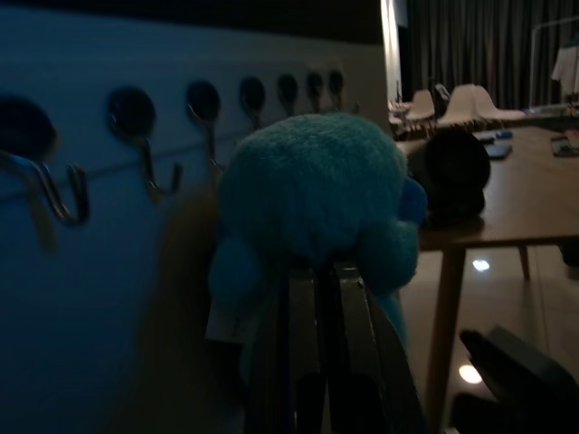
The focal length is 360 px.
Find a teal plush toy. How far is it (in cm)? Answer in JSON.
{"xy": [317, 187], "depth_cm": 10.4}
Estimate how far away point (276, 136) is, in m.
0.115
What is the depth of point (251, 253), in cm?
11.7
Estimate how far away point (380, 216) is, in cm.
11.0
